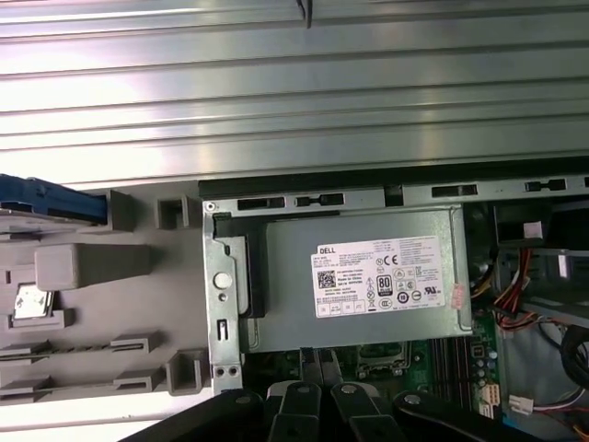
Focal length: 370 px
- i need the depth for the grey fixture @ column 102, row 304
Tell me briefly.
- 36.2cm.
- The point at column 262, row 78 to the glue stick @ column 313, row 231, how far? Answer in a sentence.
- I don't see the glue stick anywhere in the frame.
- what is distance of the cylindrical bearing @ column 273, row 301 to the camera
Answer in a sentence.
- I can't see the cylindrical bearing here.
